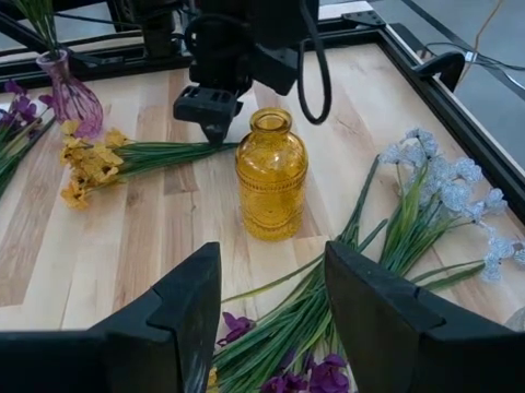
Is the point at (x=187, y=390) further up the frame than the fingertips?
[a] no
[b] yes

a

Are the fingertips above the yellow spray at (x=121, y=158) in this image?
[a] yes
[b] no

b

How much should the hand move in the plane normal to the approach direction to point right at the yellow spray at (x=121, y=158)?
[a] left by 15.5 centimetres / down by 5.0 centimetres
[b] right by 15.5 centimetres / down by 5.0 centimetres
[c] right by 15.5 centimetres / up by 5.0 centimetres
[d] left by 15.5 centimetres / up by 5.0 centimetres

a

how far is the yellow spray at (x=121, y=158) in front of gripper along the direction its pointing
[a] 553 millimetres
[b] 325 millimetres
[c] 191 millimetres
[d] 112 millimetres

b

